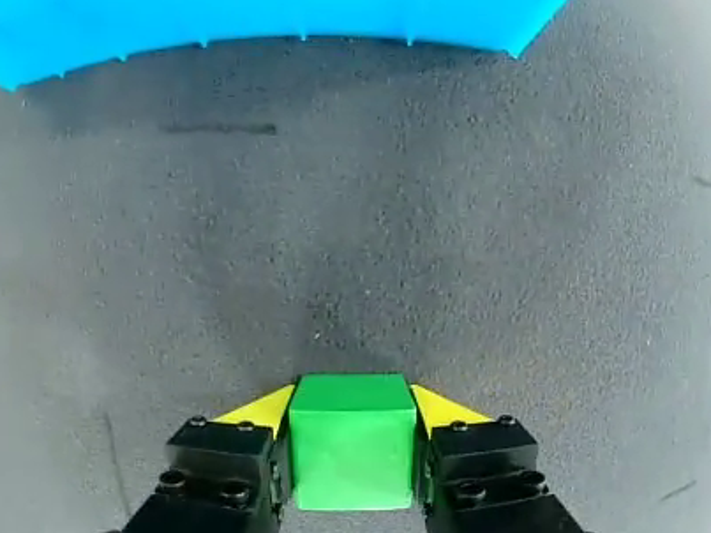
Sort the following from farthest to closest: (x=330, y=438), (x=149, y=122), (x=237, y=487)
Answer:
(x=149, y=122) > (x=330, y=438) > (x=237, y=487)

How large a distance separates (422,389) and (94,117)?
0.457ft

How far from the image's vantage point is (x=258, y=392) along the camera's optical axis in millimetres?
103

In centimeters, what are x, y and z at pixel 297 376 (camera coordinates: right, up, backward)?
(-1.7, -3.2, -10.3)

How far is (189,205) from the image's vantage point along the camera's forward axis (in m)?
0.10

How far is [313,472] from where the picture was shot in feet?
0.27

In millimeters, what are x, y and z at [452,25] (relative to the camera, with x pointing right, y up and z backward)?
(29, 73, -94)

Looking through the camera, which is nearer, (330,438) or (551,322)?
(330,438)

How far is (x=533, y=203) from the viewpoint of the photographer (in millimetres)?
103

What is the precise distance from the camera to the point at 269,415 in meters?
0.08

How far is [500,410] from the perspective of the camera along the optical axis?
0.10 metres

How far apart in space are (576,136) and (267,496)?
0.439 ft

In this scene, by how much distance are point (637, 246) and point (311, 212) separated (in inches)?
4.39

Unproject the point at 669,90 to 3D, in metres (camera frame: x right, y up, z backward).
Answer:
(0.134, 0.075, -0.103)

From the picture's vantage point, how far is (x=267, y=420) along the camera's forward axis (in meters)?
0.08

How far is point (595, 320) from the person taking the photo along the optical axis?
10.4cm

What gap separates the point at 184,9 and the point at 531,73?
0.367 ft

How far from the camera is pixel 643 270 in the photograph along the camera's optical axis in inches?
4.09

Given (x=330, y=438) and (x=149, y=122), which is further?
(x=149, y=122)

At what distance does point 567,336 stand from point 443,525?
0.240 ft

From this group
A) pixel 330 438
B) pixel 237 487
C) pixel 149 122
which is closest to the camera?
pixel 237 487

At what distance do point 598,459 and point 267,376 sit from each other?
0.406ft

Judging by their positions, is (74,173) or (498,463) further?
(74,173)
